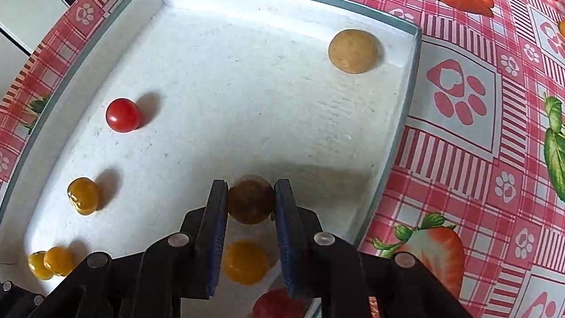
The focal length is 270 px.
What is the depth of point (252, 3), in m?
0.169
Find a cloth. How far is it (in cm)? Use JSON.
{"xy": [462, 89], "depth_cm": 13.0}
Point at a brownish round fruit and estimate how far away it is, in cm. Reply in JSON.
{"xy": [252, 201], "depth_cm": 11.3}
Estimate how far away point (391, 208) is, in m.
0.117
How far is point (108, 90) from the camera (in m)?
0.190
